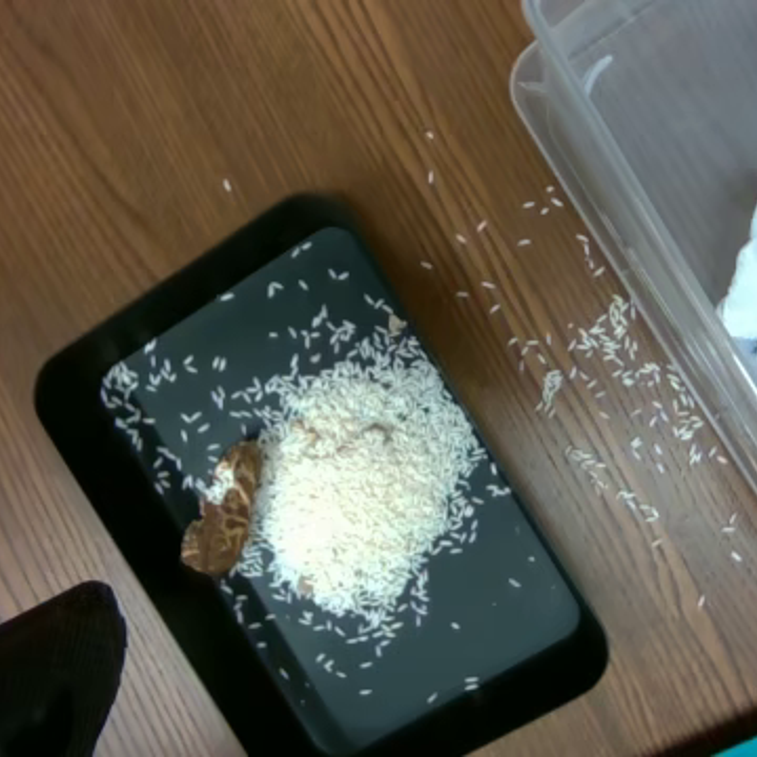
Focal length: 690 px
Q: Would the black tray at (522, 642) be right of centre in a horizontally flipped copy of this image?
A: no
Q: With the gripper at the image centre, which of its sides is more likely to bump the black tray at (522, 642), left or right?
A: right
